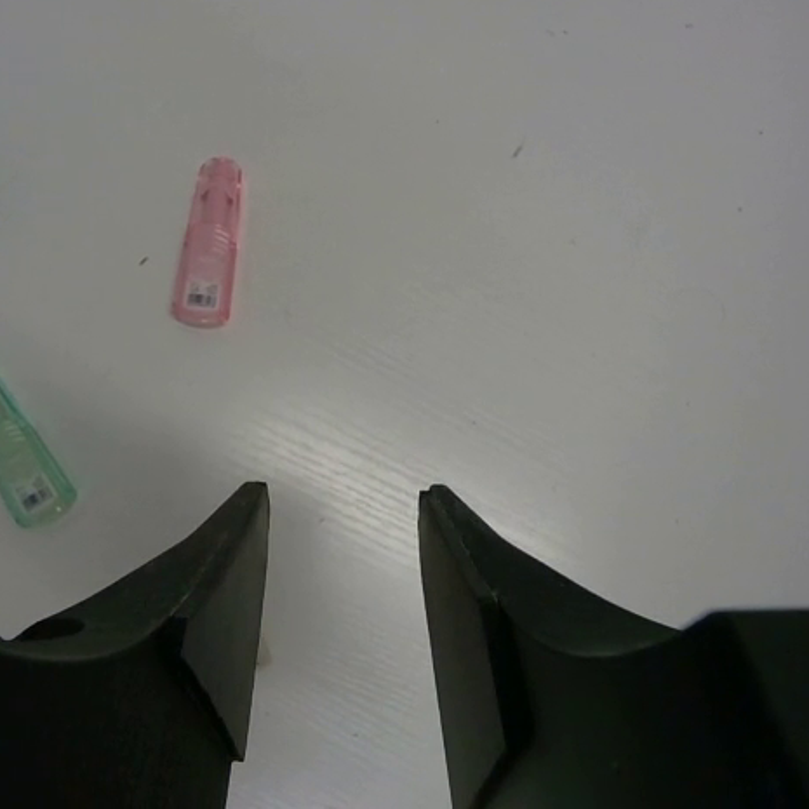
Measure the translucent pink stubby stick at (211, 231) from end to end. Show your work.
Real size ≈ 8.5 cm
Edges: (199, 325), (221, 159)
Size in pixels = √((221 − 199)² + (325 − 159)²) = 167 px
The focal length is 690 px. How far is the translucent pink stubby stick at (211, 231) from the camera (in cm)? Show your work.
Distance = focal length × real size / size in pixels = 690 × 8.5 / 167 = 35.1 cm
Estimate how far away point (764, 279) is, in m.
0.37
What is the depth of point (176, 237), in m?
0.34
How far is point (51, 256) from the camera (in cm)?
33.0
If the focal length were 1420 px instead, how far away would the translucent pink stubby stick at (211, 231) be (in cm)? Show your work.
Distance = focal length × real size / size in pixels = 1420 × 8.5 / 167 = 72.3 cm
